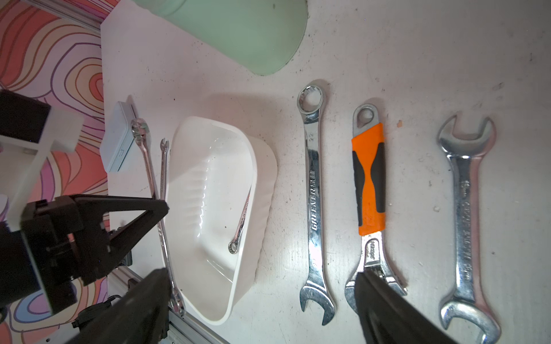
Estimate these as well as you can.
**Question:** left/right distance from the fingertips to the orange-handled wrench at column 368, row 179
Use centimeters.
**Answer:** right by 9.8

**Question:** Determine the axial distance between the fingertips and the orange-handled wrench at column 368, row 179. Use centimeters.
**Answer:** 10.5

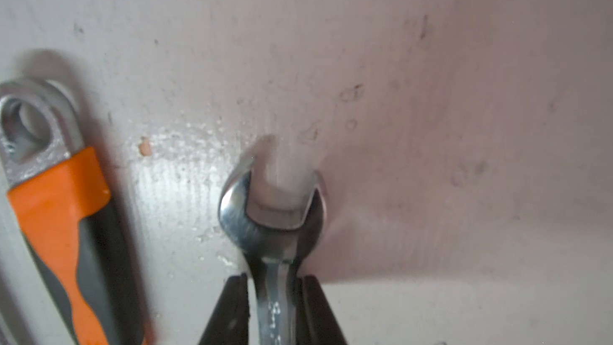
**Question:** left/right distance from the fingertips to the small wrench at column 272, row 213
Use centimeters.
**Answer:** left by 0.3

